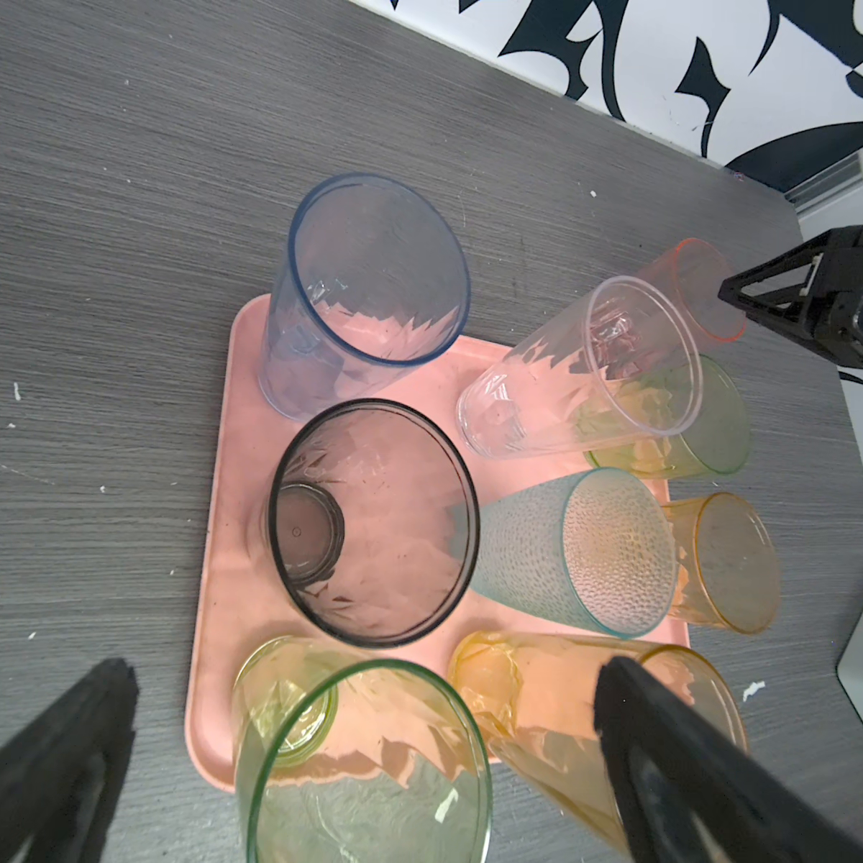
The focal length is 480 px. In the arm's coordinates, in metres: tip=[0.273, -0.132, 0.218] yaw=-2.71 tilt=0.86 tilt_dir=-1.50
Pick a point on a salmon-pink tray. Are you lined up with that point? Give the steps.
Salmon-pink tray: pixel (246, 613)
Going straight down, the gripper lands at: (222, 621)
Error right in the picture ≈ 0.013 m
Error up in the picture ≈ 0.004 m
Picture right, in the arm's axes = (cos(yaw), sin(yaw)) = (cos(-2.71), sin(-2.71)) = (-0.908, -0.418)
Picture up, in the arm's axes = (-sin(yaw), cos(yaw)) = (0.418, -0.908)
Move = error right × picture right + error up × picture up = 0.013 × (-0.908, -0.418) + 0.004 × (0.418, -0.908) = (-0.010, -0.009) m
New position = tip + move = (0.273, -0.132) + (-0.010, -0.009) = (0.263, -0.141) m
Length of the move = √((-0.010)² + (-0.009)²) = 0.013 m
Lined up (within 0.02 m)? 0.013 < 0.02, so yes
